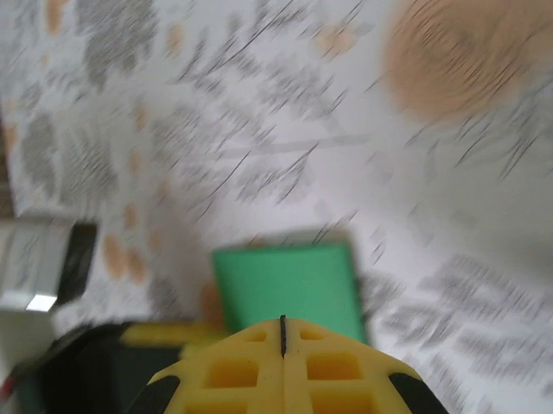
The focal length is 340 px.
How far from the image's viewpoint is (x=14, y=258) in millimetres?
148

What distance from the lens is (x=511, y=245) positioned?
0.099m

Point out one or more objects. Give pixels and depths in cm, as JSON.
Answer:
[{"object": "paper", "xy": [285, 281], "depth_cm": 15.7}]

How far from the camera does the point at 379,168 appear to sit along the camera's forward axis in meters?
0.123

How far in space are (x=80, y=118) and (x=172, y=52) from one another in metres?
0.158

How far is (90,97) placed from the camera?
0.284 metres

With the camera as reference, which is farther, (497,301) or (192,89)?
(192,89)

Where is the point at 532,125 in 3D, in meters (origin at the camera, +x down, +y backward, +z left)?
(-0.022, -0.092, -0.070)

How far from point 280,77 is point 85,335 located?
0.156 meters

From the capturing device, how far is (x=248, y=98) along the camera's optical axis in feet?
0.530

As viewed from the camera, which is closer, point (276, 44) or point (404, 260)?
point (404, 260)

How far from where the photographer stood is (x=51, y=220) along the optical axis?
0.512 feet

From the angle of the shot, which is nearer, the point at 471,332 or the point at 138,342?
the point at 471,332

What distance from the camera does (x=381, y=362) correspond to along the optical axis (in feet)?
0.216

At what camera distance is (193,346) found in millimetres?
161

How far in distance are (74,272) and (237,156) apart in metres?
0.099

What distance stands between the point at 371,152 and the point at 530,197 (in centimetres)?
5.1

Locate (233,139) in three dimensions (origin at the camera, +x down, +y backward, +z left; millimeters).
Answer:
(-34, -172, 23)
